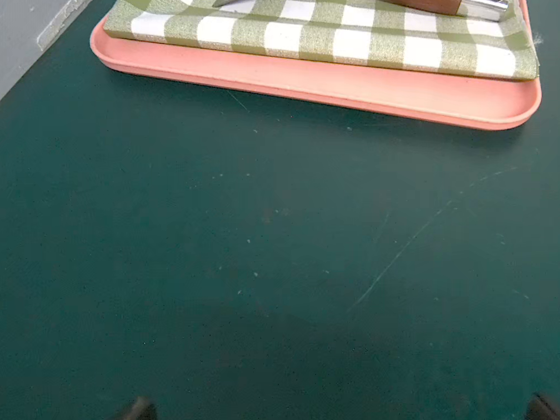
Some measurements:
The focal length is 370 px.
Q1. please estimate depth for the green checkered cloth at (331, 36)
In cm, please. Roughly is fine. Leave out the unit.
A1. 24

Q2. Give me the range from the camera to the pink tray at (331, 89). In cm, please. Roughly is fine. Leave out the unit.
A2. 23

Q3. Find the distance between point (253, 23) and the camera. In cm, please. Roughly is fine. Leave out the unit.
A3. 26

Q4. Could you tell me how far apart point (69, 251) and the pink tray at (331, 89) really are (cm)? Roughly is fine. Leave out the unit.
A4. 17

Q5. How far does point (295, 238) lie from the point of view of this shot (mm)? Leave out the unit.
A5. 190

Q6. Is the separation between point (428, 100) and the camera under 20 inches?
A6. Yes.

